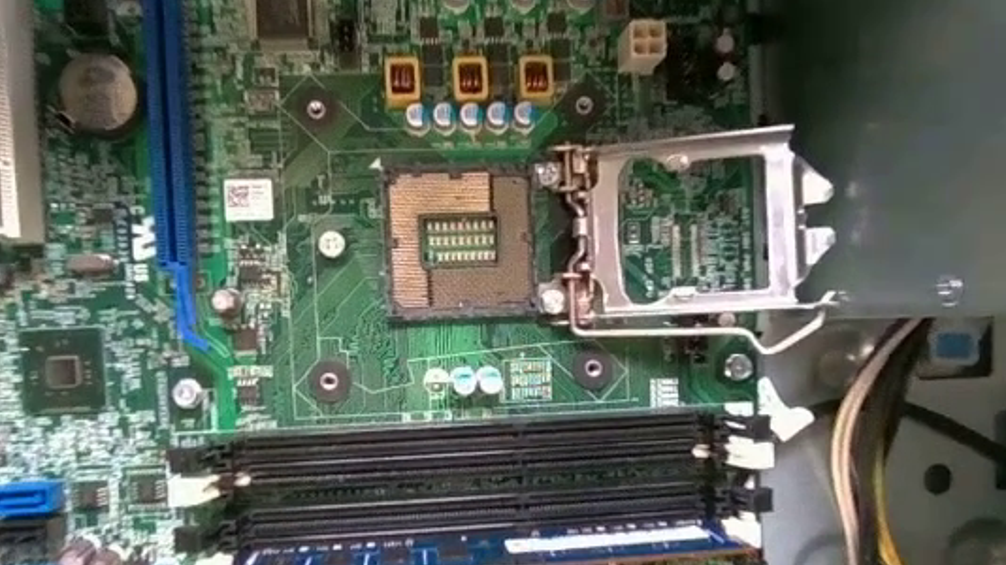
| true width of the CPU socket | 40 millimetres. |
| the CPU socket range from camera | 208 millimetres. |
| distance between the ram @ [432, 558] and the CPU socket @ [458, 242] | 86 millimetres. |
